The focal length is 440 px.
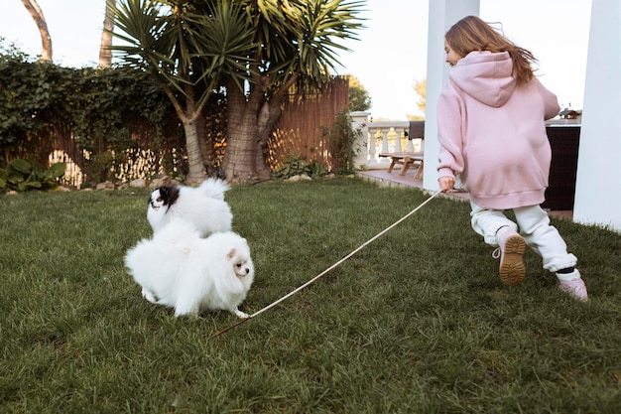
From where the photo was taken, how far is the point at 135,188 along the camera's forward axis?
320 inches

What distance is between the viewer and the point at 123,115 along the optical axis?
8.64m

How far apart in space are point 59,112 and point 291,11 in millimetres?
4724

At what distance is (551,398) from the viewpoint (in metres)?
1.51

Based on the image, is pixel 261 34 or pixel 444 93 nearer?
pixel 444 93

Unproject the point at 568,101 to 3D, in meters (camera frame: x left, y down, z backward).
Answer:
(-5.81, -2.37, -9.81)

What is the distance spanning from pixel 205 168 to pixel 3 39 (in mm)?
4204

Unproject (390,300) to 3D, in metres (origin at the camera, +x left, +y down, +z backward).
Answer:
(-0.46, 0.53, -2.50)

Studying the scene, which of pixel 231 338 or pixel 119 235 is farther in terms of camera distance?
pixel 119 235

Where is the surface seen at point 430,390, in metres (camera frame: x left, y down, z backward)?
(-0.44, 0.68, -1.62)

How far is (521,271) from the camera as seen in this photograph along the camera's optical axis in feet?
7.66

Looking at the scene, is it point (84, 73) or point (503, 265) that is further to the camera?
point (84, 73)

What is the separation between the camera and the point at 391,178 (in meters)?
8.00

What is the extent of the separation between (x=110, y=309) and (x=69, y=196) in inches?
204

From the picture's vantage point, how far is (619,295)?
2400 millimetres

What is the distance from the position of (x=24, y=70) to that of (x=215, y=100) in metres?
3.37

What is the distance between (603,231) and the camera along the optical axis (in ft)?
11.9

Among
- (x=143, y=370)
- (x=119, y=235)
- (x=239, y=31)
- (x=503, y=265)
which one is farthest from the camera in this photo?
(x=239, y=31)

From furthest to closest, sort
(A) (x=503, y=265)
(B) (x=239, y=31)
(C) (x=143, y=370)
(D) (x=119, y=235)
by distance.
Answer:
(B) (x=239, y=31) > (D) (x=119, y=235) > (A) (x=503, y=265) > (C) (x=143, y=370)

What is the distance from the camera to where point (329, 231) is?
414cm

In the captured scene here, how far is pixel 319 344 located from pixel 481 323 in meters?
0.80

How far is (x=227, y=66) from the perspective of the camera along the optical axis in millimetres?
7527

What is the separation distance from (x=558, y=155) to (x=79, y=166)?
26.9 ft
